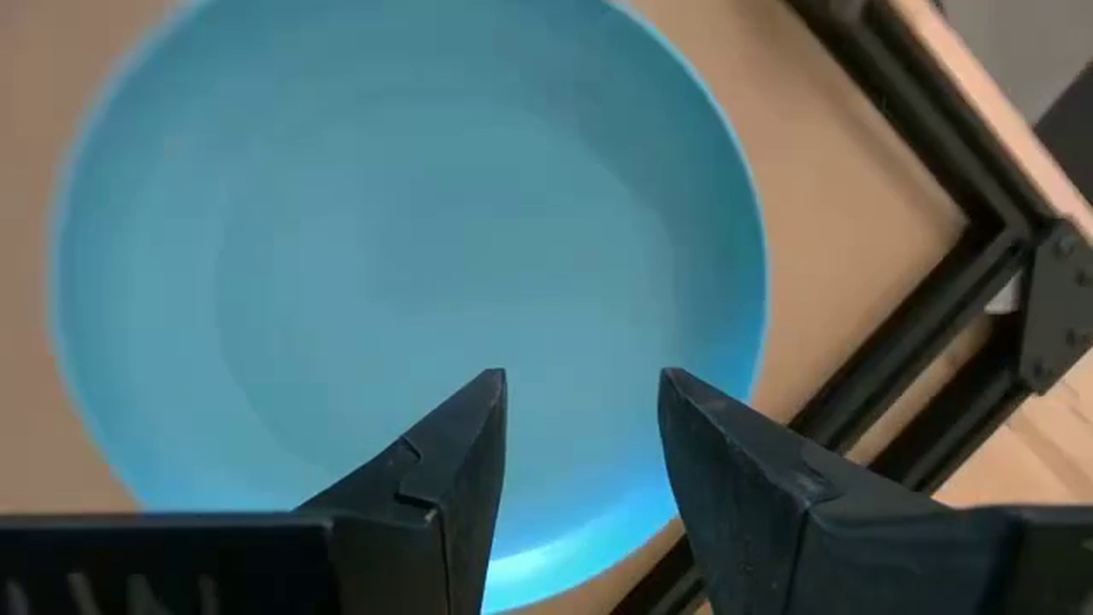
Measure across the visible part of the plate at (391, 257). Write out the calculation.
Real size ≈ 27.4 cm
Edge pixels: (55, 307), (767, 307)
Size in pixels = 767 - 55 = 712 px
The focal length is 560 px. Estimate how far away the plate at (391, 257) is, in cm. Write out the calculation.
Distance = focal length · real size / size in pixels = 560 · 27.4 / 712 = 21.6 cm
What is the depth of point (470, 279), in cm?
23.7
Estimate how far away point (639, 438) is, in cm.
26.5
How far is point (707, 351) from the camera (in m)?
0.246
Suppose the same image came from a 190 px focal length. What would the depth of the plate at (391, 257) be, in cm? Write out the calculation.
Distance = focal length · real size / size in pixels = 190 · 27.4 / 712 = 7.3 cm
